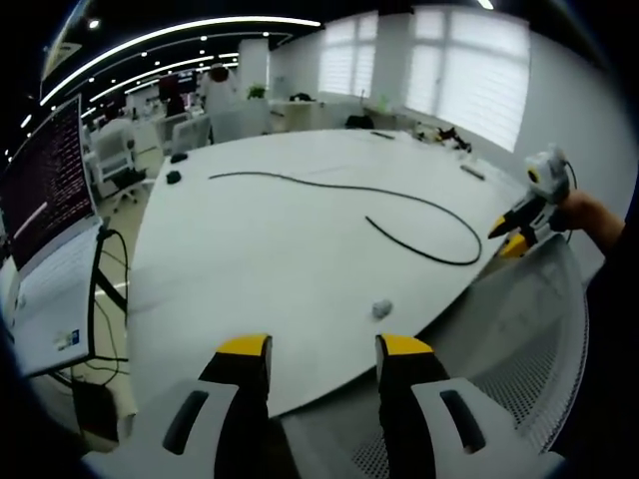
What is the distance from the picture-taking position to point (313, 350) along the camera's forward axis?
0.266 m

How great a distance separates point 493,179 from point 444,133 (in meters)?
0.613

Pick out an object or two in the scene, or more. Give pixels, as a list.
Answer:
- small grey cable gland [380,308]

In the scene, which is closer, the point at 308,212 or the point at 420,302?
the point at 420,302

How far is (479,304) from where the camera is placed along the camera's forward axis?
27.9cm

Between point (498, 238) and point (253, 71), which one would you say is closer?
point (498, 238)

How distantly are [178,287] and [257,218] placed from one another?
0.242 m

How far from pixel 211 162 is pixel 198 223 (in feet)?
1.419

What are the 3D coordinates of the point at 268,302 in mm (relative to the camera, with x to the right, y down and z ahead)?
(-87, 97, 318)

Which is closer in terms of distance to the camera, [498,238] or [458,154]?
[498,238]

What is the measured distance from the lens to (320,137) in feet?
3.467

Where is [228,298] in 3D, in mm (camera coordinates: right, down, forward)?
(-155, 94, 313)

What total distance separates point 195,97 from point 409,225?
313.5 centimetres

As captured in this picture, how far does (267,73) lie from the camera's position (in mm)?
3668

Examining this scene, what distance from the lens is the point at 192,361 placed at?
224 millimetres

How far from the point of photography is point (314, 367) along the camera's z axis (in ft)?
0.814

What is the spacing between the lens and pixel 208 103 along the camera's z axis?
5.834 feet

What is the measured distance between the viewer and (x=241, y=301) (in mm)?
313
